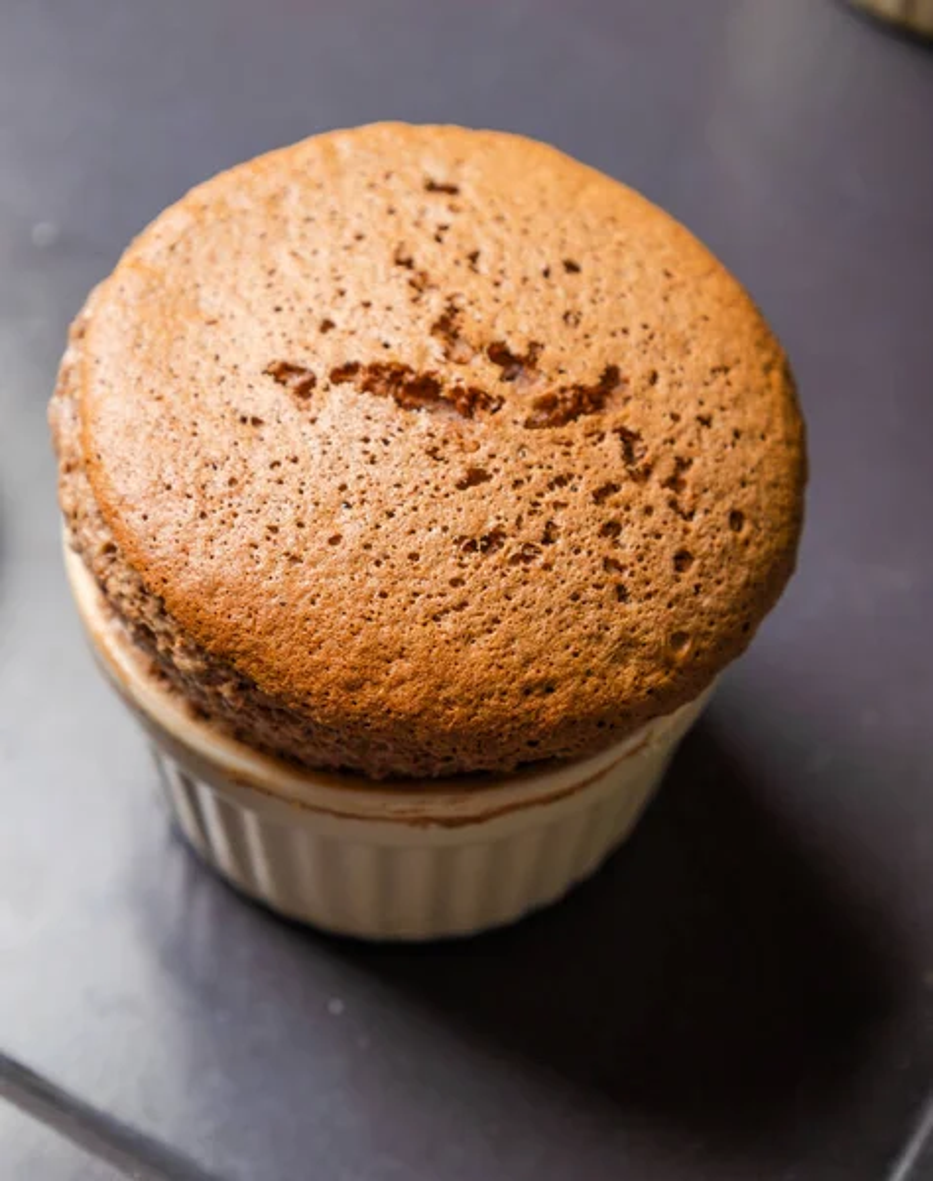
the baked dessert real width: 9 cm
